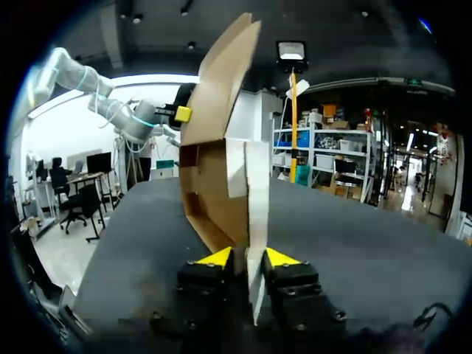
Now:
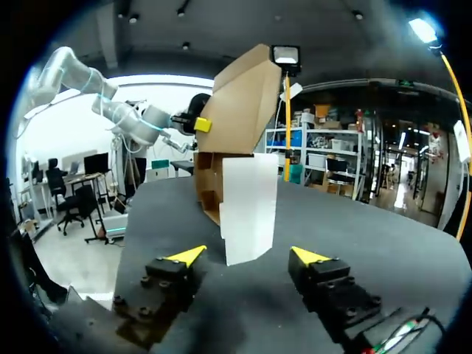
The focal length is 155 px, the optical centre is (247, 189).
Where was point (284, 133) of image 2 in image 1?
[291, 133]
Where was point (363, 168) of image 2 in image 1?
[371, 170]
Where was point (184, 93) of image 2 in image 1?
hidden
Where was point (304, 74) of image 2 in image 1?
[311, 72]
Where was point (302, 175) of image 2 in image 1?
[310, 176]
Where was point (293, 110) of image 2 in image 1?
[300, 109]
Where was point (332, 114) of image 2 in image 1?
[340, 114]
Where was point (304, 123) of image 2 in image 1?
[312, 123]
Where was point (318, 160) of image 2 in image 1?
[326, 161]
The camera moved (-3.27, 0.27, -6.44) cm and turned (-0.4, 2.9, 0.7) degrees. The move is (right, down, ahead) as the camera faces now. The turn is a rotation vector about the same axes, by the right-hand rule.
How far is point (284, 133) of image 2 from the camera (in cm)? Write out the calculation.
Match in image 1: (291, 133)
Lens distortion: small
Without the rotation = (291, 133) rotated by (0.4, -2.9, -0.7) degrees = (282, 132)
Disparity in x = 282 - 284 = -2 px, too small to triangulate
Depth by eye ≈ 347.6 cm
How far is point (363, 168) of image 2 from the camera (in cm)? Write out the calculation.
Match in image 1: (371, 170)
Lens distortion: too large to triangulate
Depth by eye ≈ 221.1 cm
